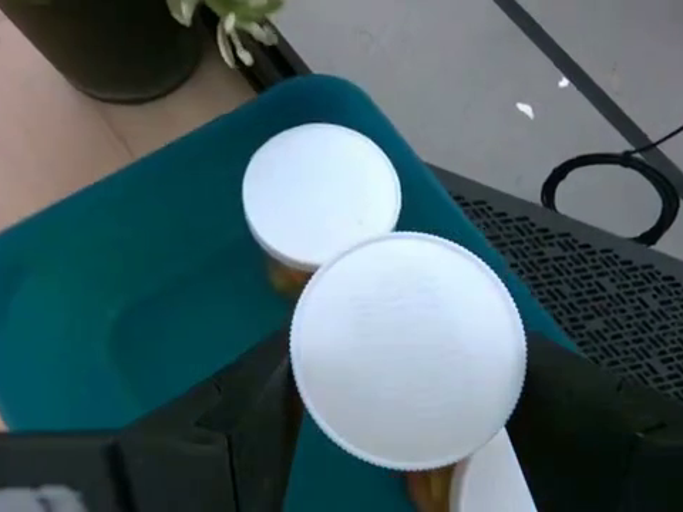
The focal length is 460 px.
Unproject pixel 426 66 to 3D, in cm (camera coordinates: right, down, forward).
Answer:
(24.1, -54.0, 130.4)

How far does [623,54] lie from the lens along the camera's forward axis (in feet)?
4.62

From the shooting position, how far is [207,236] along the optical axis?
182 millimetres

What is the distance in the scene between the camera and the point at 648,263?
20.96 inches

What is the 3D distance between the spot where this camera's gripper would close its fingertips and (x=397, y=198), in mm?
42

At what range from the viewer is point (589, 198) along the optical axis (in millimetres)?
1178

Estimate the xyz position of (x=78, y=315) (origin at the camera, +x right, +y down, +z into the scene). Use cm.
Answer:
(-8.9, 2.0, 15.8)

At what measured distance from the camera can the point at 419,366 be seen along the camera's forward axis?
8.4 centimetres

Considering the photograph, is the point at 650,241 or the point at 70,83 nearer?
the point at 70,83

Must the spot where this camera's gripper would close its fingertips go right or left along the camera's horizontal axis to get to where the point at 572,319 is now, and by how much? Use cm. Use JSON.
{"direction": "right", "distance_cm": 24.1}

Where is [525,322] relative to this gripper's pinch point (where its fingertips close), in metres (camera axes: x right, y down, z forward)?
(0.039, 0.000, 0.021)

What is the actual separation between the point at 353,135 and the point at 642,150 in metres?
1.47

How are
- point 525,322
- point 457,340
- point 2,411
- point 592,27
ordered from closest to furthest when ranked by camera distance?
point 457,340
point 2,411
point 525,322
point 592,27

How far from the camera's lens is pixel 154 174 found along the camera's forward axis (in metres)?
0.14

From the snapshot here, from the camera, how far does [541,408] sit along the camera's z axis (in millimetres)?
79

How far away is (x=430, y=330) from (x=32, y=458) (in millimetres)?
65

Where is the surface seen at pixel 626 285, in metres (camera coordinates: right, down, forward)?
(0.328, 0.034, 0.519)

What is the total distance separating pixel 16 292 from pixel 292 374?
90 millimetres

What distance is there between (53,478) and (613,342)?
0.56m

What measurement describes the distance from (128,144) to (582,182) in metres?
1.24

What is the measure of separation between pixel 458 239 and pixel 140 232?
10.2 centimetres

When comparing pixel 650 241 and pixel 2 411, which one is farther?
pixel 650 241

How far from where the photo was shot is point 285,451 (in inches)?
3.34

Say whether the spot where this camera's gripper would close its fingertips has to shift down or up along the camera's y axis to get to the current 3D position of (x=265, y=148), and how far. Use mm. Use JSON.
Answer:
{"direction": "up", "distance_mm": 49}

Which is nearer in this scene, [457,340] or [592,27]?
[457,340]

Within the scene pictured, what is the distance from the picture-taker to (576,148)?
127.3cm

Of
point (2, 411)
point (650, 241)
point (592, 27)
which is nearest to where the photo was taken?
point (2, 411)
